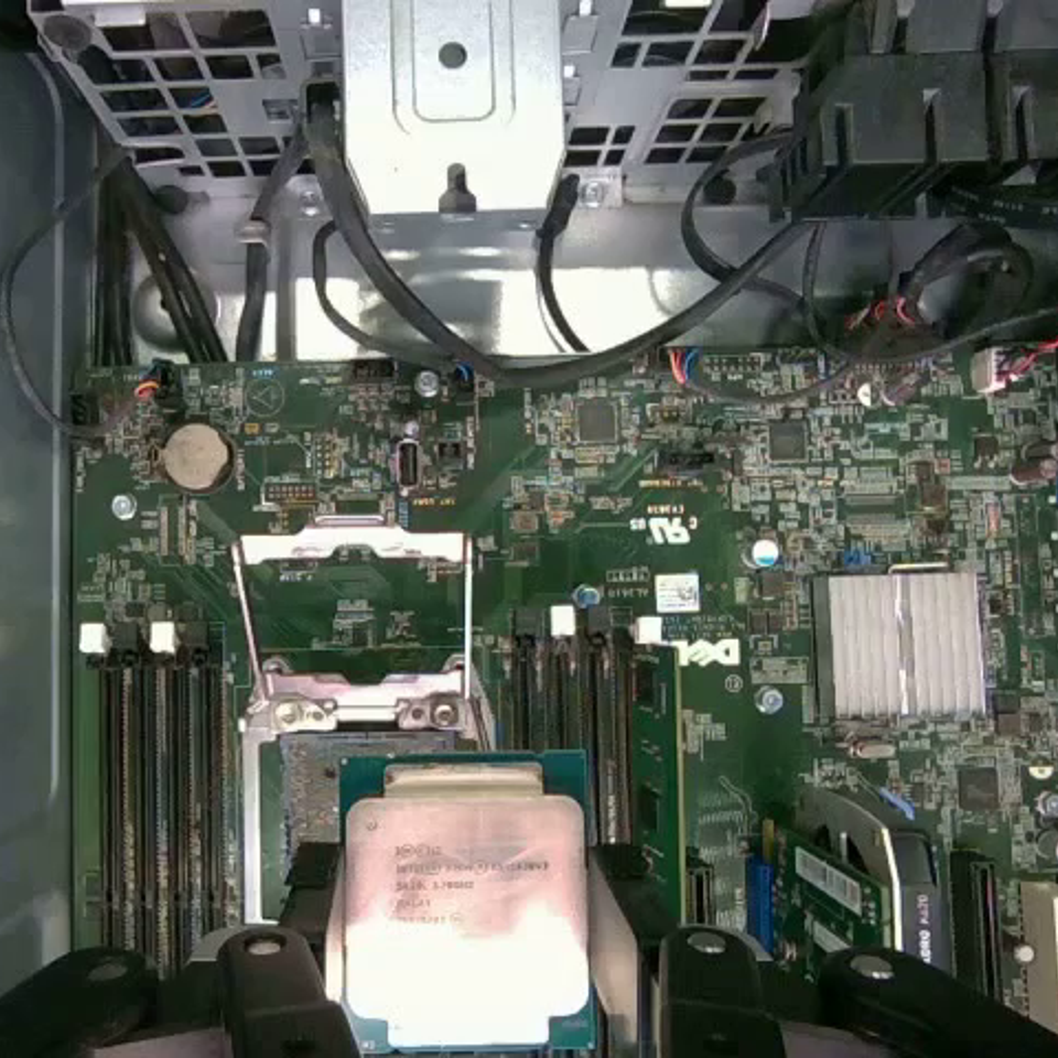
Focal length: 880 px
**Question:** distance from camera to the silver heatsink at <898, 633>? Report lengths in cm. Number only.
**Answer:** 24.9

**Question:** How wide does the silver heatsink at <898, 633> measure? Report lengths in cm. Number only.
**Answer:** 4.5

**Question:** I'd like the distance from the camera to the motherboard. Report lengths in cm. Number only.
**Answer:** 26.2

